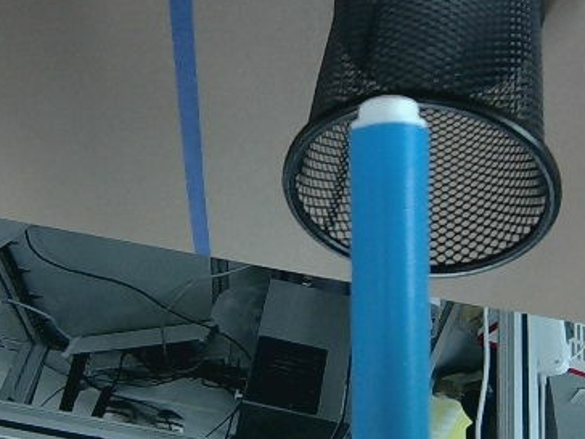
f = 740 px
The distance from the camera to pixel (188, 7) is 13.0 inches.
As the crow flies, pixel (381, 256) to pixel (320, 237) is 6.1 inches.
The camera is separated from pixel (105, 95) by 15.2 inches.
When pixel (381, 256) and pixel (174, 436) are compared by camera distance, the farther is pixel (174, 436).
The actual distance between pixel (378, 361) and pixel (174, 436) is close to 40.4 inches.
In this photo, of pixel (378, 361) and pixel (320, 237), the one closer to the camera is pixel (378, 361).
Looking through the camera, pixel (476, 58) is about 9.5 inches away.
